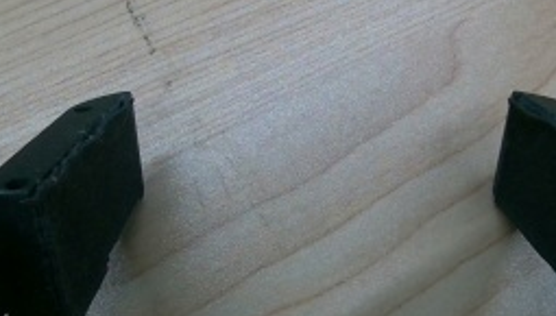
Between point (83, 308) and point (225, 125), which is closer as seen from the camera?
point (83, 308)

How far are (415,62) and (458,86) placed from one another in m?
0.012

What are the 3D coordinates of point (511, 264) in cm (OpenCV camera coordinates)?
(4.8, 2.2, 9.6)

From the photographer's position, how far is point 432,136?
0.107m

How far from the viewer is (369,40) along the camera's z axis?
0.382 ft

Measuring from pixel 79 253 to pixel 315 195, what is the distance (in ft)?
0.157

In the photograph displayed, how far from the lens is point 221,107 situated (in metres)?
0.110

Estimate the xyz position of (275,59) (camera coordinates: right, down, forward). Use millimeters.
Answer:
(0, -24, 114)

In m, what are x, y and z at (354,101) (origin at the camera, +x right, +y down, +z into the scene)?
(0.018, -0.013, 0.110)

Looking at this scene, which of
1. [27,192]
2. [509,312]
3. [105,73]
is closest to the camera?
[27,192]

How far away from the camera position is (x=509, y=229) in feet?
0.324

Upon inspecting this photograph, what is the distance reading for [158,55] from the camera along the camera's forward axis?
0.376 feet

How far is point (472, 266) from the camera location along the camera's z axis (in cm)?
9.6

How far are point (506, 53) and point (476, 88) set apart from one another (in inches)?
0.54

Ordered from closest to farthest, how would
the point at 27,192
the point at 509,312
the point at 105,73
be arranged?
the point at 27,192 → the point at 509,312 → the point at 105,73

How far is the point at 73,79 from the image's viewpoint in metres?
0.112

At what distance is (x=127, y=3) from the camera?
0.121 metres

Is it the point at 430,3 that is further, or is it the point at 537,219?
the point at 430,3

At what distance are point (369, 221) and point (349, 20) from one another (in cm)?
5.2

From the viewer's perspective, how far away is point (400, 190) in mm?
102

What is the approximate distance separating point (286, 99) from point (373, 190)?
29mm

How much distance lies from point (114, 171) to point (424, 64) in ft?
0.247
